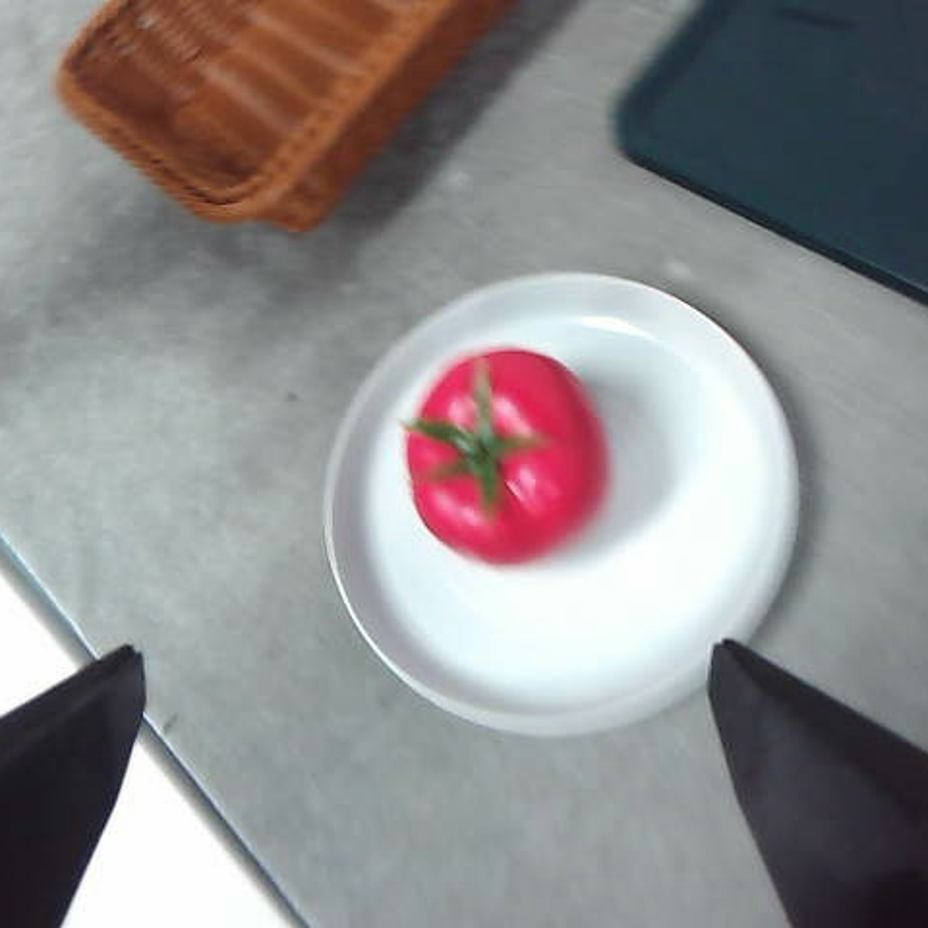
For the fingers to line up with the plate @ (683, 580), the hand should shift 0.09 m right.
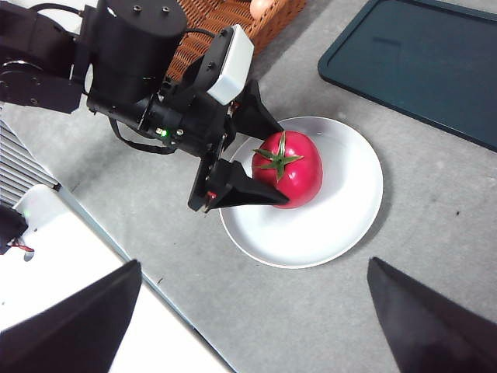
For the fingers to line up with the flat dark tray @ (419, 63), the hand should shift 0.20 m right.
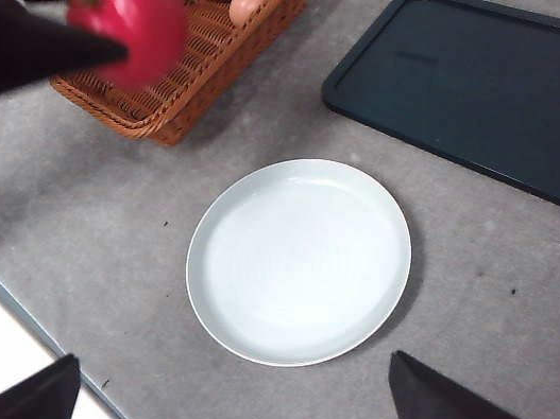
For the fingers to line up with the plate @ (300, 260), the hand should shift 0.05 m right.
